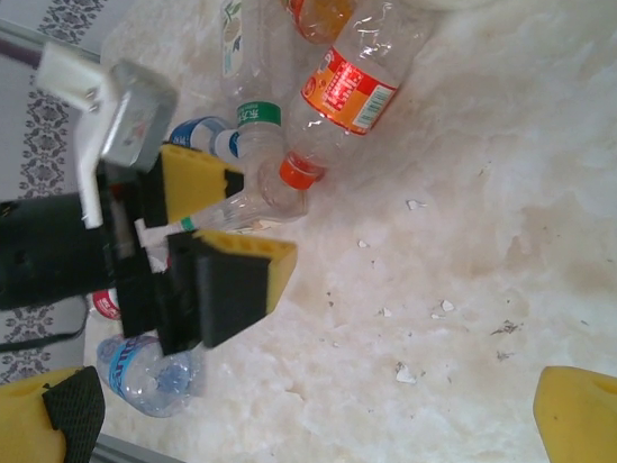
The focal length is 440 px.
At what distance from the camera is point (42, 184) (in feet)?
2.66

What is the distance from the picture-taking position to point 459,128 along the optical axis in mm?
285

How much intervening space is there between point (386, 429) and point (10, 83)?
880mm

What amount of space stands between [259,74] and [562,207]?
0.867 feet

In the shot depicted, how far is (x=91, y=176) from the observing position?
0.20 m

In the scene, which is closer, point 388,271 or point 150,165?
point 150,165

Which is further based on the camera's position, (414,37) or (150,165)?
(414,37)

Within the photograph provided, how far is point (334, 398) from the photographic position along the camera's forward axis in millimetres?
340

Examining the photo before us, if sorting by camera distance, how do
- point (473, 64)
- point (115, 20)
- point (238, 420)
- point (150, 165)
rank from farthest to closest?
1. point (115, 20)
2. point (238, 420)
3. point (473, 64)
4. point (150, 165)

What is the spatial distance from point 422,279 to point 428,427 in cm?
9.4

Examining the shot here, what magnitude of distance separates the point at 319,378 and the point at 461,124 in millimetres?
219

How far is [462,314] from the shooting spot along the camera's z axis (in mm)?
272

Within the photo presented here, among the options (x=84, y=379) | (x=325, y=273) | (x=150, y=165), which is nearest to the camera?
(x=84, y=379)

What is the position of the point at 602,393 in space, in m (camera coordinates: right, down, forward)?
(0.051, 0.028, 0.075)

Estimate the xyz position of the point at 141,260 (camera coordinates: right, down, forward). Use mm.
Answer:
(-83, 14, 222)

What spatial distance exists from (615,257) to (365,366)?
17.5cm

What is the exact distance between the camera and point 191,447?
1.568ft

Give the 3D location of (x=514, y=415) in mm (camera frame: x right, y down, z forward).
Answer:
(114, 102, 244)

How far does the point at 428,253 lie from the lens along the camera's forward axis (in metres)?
0.29

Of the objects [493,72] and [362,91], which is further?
[362,91]

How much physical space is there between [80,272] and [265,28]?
276 millimetres

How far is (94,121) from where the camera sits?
0.20m

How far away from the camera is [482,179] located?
10.65 inches
